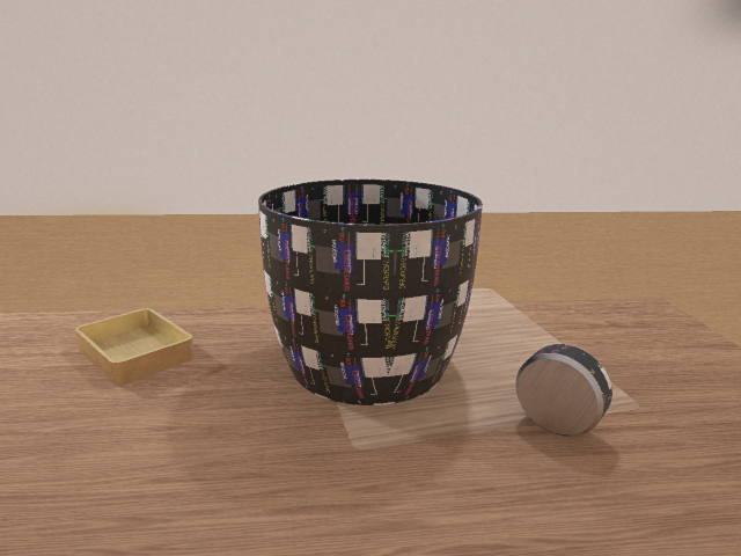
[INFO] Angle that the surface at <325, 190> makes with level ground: 90°
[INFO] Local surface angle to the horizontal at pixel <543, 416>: 90°
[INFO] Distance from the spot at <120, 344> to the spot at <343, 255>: 36.7 centimetres
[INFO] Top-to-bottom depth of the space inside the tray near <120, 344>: 2.4 centimetres
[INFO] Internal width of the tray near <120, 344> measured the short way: 8.9 centimetres
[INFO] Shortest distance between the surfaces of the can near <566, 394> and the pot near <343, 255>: 7.5 centimetres
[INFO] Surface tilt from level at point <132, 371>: 90°
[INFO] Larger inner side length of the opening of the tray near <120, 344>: 12.1 centimetres
